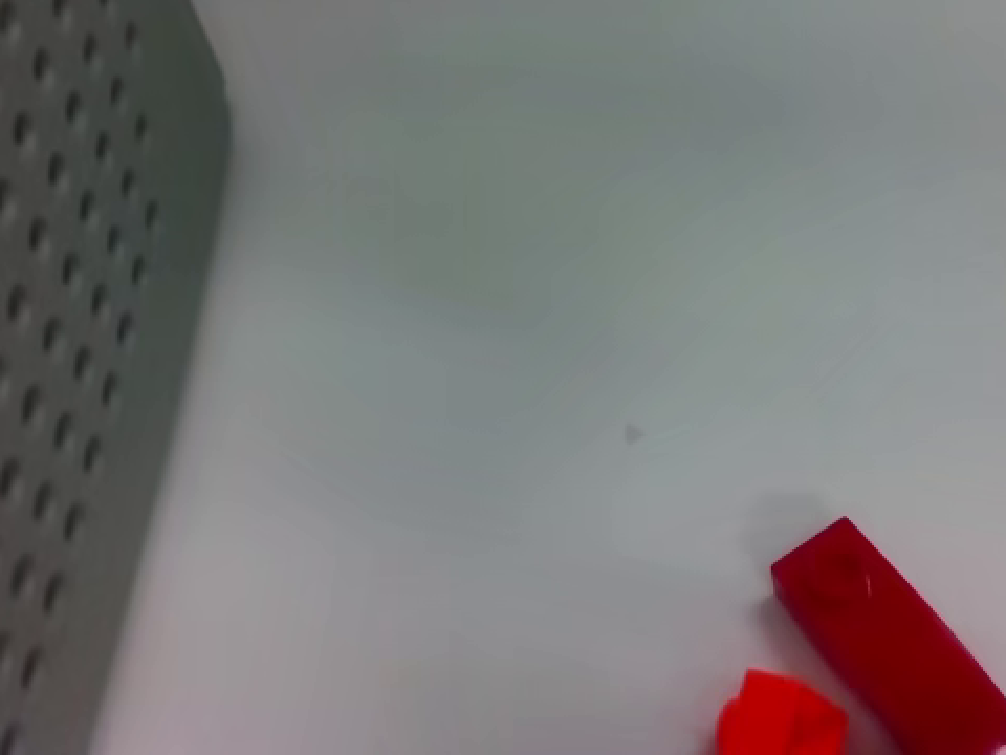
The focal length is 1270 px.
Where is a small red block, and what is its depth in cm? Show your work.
Position in the image: (784, 720)
Edges: (722, 712), (843, 712)
Apparent span = 843 - 722 = 121 px
Real span ~ 1.8 cm
Depth = focal length * real span / apparent span = 1270 * 1.8 / 121 = 18.9 cm
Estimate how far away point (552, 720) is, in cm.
20.3
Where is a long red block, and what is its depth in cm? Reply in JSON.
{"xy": [902, 640], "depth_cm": 19.1}
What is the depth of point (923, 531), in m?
0.210
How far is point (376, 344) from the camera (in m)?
0.235
